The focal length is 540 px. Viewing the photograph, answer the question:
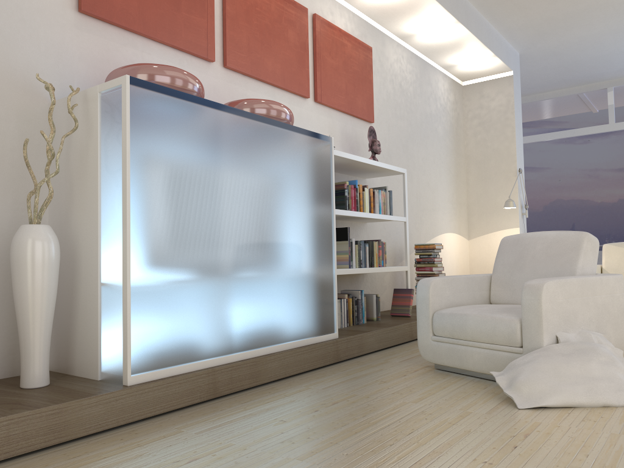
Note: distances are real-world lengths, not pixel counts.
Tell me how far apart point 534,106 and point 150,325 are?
946 centimetres

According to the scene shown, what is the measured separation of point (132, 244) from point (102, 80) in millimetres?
1221

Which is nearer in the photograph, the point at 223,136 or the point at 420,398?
the point at 420,398

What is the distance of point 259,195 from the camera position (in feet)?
10.3

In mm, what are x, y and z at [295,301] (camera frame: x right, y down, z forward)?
(-100, 423, 3361)

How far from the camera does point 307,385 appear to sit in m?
3.03

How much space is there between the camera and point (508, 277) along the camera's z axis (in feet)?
11.8

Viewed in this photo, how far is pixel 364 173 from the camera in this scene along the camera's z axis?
5.11 m

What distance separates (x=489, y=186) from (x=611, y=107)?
10.5 ft

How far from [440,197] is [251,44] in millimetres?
3693

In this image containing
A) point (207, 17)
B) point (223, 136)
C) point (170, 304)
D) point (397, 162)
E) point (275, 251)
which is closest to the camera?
point (170, 304)

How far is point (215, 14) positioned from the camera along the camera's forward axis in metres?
3.87

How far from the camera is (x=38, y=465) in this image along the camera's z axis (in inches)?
74.8

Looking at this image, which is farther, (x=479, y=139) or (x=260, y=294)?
(x=479, y=139)

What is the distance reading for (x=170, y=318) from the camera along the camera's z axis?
258cm

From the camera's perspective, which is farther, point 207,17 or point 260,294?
point 207,17

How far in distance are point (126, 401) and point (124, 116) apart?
126cm

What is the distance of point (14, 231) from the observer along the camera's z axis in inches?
106

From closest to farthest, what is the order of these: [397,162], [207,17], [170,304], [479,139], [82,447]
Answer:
[82,447] → [170,304] → [207,17] → [397,162] → [479,139]

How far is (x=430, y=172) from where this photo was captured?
6743 mm

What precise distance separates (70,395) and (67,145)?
1.24m

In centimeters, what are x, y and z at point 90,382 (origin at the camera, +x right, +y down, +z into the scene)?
(-101, 68, 246)

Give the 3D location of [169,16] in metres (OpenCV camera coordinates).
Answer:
(-0.92, -1.40, 3.48)
